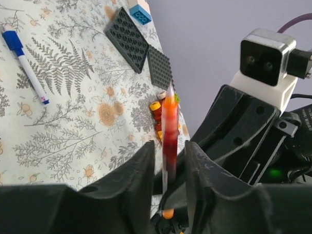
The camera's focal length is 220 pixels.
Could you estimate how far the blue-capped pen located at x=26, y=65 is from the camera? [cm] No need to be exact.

31 cm.

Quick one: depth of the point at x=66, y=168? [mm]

334 mm.

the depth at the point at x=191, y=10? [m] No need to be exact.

0.74 m.

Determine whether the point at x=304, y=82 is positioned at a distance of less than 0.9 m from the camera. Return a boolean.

True

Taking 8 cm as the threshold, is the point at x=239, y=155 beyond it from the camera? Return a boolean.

True

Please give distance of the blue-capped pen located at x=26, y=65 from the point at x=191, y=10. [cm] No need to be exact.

59 cm.

